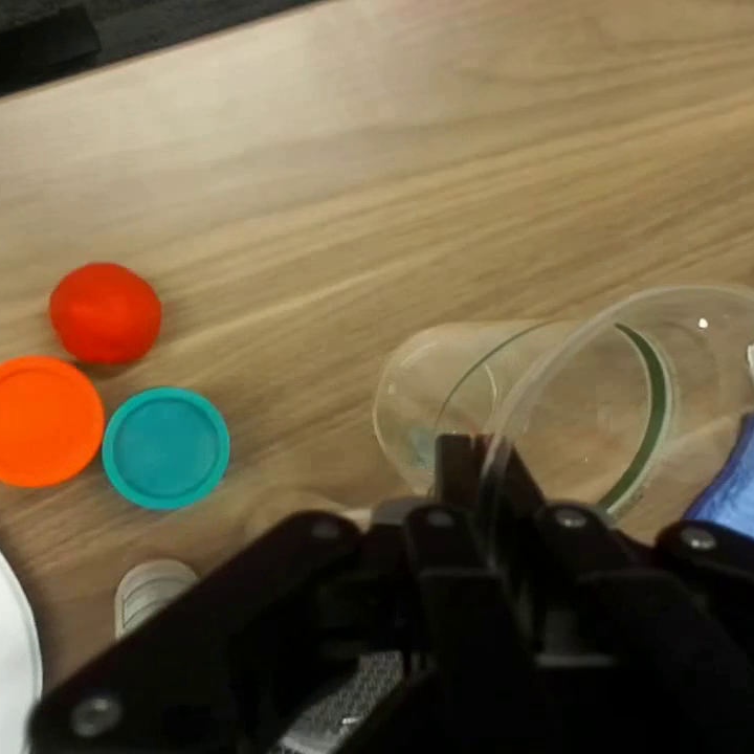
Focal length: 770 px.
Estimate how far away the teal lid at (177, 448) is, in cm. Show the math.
Actual size ~ 5.0 cm
Endpoints: (103, 448), (229, 448)
Size in pixels = 229 - 103 = 126 px
Distance = focal length * actual size / size in pixels = 770 * 5.0 / 126 = 30.6 cm
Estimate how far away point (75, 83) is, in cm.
33.6
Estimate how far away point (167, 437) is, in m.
0.32
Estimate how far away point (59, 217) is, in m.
0.34
